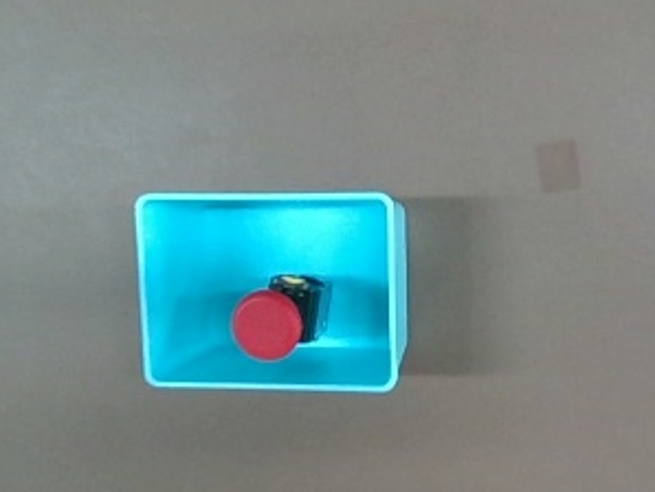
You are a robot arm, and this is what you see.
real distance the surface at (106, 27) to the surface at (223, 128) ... 3.8 in
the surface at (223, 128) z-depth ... 21.6 in
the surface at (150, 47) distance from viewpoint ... 21.9 in
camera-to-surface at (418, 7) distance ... 20.0 in
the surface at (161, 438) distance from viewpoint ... 22.7 in
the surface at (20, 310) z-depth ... 23.4 in
